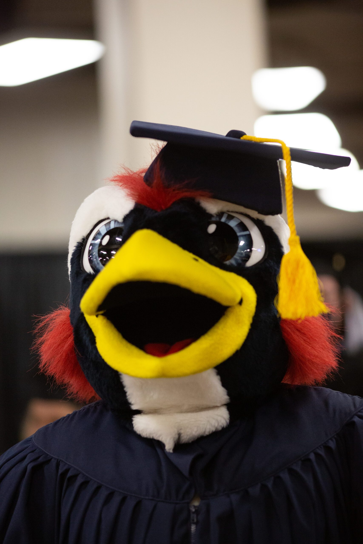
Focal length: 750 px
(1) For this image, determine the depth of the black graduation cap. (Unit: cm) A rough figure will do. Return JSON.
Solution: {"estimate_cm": 104}
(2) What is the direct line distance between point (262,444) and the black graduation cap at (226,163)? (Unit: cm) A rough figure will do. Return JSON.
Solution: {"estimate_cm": 39}
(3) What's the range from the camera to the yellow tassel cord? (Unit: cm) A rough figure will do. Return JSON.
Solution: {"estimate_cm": 98}
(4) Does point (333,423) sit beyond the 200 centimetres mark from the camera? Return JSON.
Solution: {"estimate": false}
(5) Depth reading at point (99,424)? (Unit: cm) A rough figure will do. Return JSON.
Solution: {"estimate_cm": 109}
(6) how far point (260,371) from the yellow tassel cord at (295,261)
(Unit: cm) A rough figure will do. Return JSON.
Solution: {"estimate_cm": 16}
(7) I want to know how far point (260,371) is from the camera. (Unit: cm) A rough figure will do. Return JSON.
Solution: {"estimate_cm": 102}
